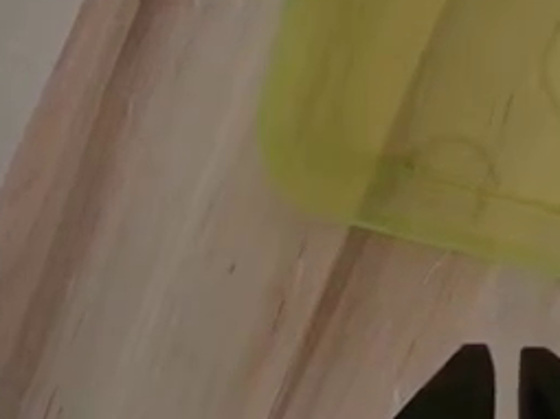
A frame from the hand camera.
need distance pixel column 280, row 80 to pixel column 124, row 325
Measure in centimeters. Digits only.
8.4

How far apart, point to point, are pixel column 385, row 306 and pixel column 319, row 349 (centimeters)? Digits only.
2.4

What distance separates pixel column 124, row 325 from the camera (centimeters)? Digits only.
21.7

Please tell me the depth of pixel column 207, row 34 as seen from the camera. Measure in centimeters. Digits only.
21.9

